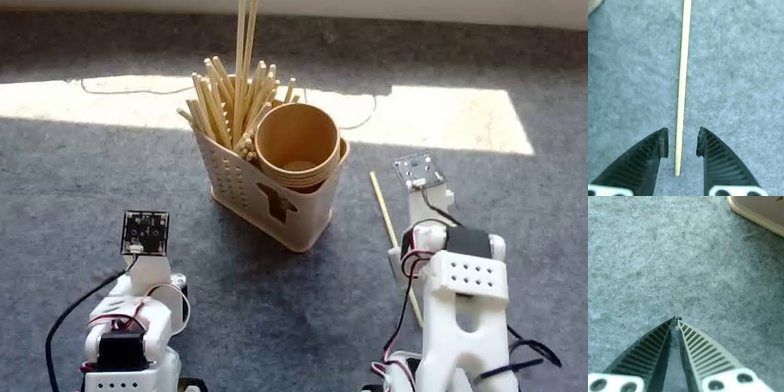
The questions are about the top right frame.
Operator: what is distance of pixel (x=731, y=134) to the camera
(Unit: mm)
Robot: 174
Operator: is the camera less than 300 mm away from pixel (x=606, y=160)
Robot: yep
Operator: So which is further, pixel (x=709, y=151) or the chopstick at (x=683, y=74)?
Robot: chopstick at (x=683, y=74)
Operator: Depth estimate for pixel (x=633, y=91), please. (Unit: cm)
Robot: 15.7
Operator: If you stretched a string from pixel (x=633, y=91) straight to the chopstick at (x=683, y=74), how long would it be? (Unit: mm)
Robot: 46
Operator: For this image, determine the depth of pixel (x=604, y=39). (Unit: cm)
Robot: 14.7
